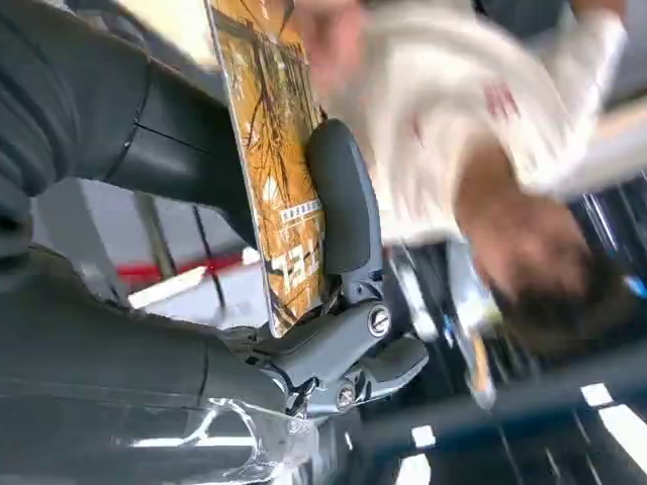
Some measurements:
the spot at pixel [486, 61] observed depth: 30.9in
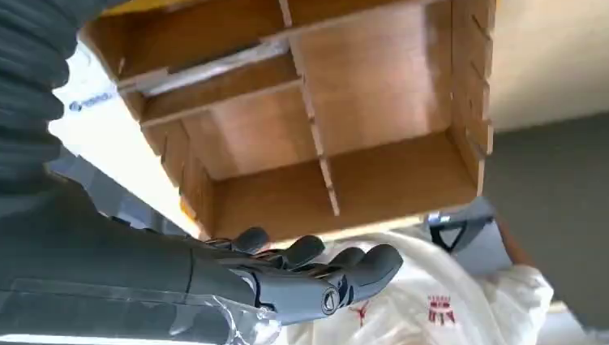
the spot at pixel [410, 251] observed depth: 34.0in
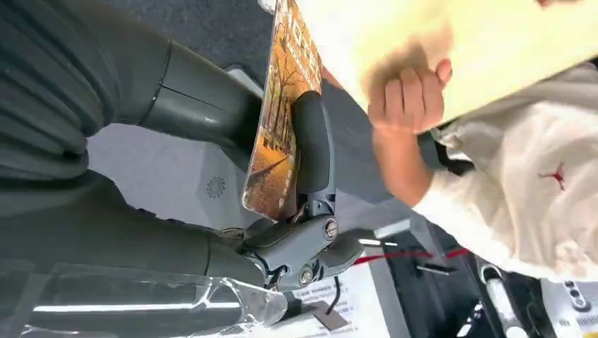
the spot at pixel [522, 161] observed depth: 24.9in
